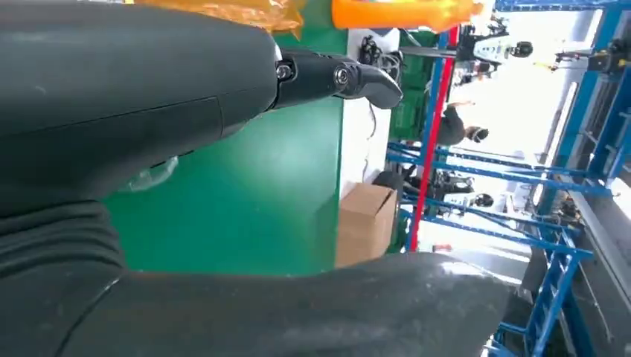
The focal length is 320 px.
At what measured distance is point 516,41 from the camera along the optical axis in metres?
3.528

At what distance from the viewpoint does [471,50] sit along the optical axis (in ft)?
11.927

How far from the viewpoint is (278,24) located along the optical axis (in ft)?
1.505
